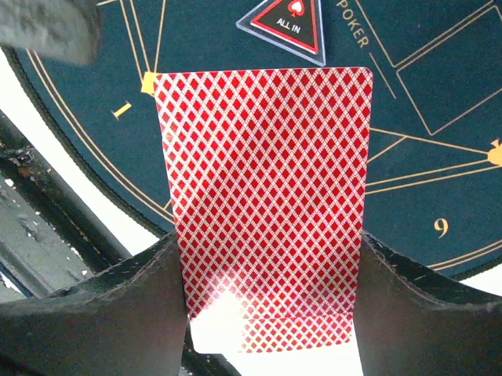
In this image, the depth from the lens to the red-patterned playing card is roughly 4 inches.
